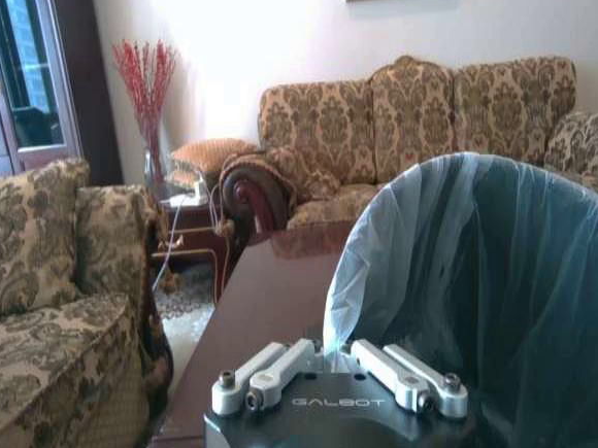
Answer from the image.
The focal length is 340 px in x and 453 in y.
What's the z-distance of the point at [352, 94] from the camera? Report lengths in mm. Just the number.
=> 2156
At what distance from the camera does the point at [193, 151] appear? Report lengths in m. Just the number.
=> 2.134
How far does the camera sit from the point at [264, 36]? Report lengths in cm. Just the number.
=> 239.8
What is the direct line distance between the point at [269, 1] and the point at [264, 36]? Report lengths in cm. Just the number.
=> 17.9
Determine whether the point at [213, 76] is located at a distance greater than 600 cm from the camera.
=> No.
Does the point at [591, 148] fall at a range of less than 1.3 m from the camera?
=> No.
